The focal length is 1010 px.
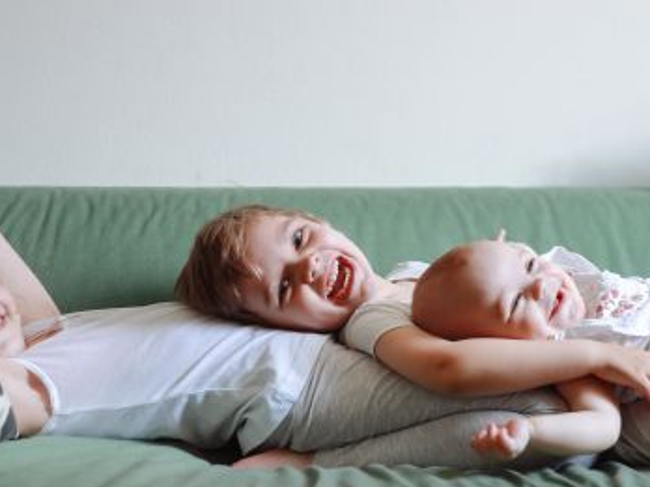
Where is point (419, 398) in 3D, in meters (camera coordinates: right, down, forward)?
(0.12, 0.20, 1.28)

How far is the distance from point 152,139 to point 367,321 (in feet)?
2.56

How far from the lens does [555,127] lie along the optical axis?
209 cm

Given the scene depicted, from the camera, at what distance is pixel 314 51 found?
2003mm

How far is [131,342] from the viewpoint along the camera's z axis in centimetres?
141

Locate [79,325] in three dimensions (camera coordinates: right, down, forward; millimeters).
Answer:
(-365, 122, 1487)

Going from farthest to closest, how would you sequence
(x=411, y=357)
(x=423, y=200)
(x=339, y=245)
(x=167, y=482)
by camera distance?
(x=423, y=200) → (x=339, y=245) → (x=411, y=357) → (x=167, y=482)

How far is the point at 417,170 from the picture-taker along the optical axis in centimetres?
205

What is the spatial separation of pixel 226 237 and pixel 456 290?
14.3 inches

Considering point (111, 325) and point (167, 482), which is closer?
point (167, 482)

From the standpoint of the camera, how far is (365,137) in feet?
6.66

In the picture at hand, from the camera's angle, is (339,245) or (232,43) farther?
(232,43)

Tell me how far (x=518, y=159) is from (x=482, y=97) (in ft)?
0.47

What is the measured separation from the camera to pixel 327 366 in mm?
1370

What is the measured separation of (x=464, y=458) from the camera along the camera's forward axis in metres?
1.24

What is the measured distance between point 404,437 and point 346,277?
11.3 inches

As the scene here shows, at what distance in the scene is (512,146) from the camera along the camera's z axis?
208cm

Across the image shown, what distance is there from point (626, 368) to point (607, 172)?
975 millimetres

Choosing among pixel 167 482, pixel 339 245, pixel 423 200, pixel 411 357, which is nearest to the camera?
pixel 167 482

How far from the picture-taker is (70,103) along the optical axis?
6.37 feet

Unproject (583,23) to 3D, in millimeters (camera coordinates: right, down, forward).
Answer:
(520, -441, 2088)

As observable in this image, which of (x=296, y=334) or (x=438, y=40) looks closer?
(x=296, y=334)

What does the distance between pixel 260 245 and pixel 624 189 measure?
0.80 meters
